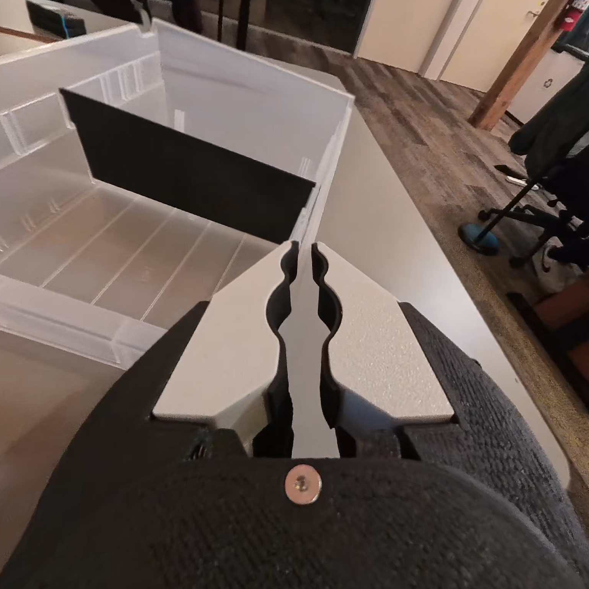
* **the surface at (x=308, y=34)–the surface at (x=430, y=523) distance:** 431.3 cm
* **farther object (the surface at (x=307, y=74) | the surface at (x=384, y=103)):** The surface at (x=384, y=103)
* **greater camera distance (the surface at (x=430, y=523), the surface at (x=189, y=282)):** The surface at (x=189, y=282)
